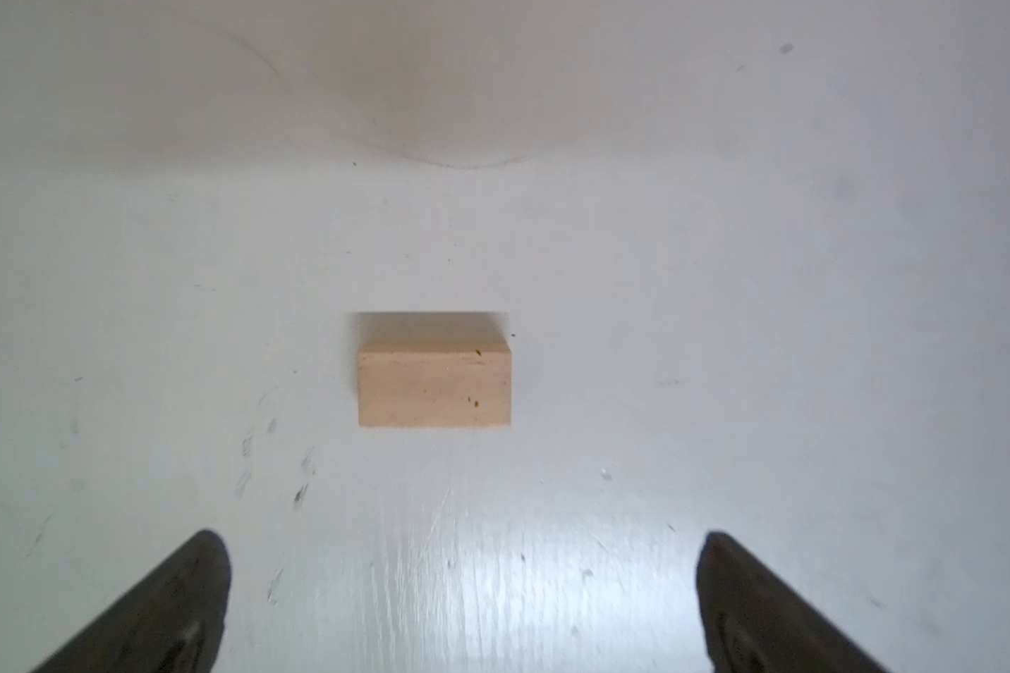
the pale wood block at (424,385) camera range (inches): 7.0
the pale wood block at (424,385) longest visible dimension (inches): 2.3
